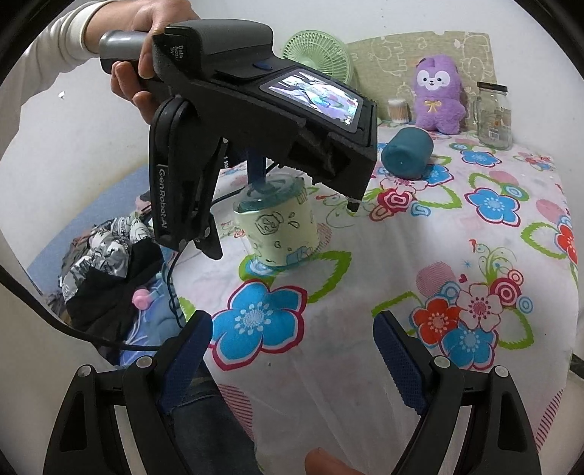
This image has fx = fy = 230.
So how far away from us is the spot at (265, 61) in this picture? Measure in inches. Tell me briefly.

Depth: 3.9 inches.

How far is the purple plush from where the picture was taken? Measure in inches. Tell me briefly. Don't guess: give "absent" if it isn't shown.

15.4 inches.

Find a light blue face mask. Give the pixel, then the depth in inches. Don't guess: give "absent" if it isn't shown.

absent

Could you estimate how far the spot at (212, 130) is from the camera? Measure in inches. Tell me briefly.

About 3.8 inches from the camera.

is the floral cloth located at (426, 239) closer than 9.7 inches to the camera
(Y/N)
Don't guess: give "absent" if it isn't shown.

Y

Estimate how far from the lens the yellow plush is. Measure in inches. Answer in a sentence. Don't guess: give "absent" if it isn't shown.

absent

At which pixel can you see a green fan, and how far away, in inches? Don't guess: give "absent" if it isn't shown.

(319, 56), 18.5 inches

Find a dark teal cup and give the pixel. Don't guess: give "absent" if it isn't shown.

(407, 152)

